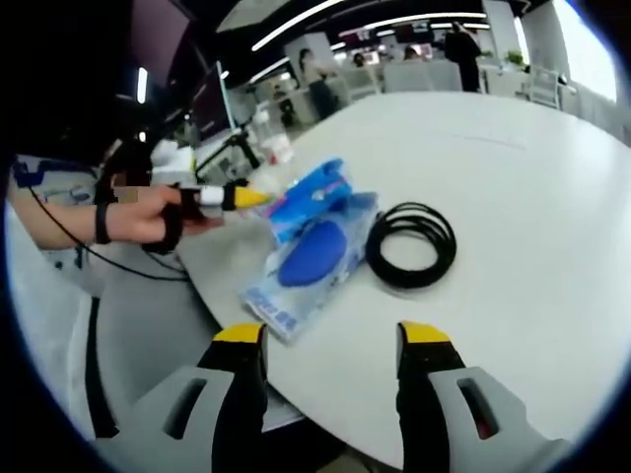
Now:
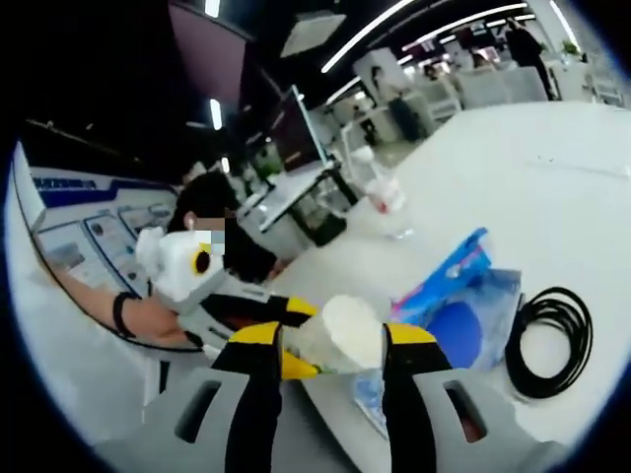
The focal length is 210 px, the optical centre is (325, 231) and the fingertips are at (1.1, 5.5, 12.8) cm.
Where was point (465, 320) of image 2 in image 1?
[333, 234]
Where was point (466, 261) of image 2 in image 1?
[330, 188]
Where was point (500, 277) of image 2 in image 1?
[359, 199]
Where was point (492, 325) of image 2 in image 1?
[353, 233]
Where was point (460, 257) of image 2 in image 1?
[324, 184]
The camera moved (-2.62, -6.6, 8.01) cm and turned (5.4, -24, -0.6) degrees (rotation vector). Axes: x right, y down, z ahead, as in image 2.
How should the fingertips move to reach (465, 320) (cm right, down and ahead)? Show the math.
Same point in image 1: (333, 234)
Lens distortion: too large to triangulate
Depth ≈ 16.9 cm
Right of the camera ≈ 14.8 cm
Down from the camera ≈ 9.4 cm
From the fingertips = (right, down, depth) - fingertips = (14.8, 9.4, 16.9) - (1.1, 5.5, 12.8) = (13.7, 3.9, 4.1) cm
Between the fingers? no
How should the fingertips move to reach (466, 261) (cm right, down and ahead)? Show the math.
Same point in image 1: (330, 188)
Lens distortion: too large to triangulate
Depth ≈ 18.6 cm
Right of the camera ≈ 15.2 cm
Down from the camera ≈ 3.3 cm
From the fingertips = (right, down, depth) - fingertips = (15.2, 3.3, 18.6) - (1.1, 5.5, 12.8) = (14.1, -2.2, 5.8) cm
Between the fingers? no
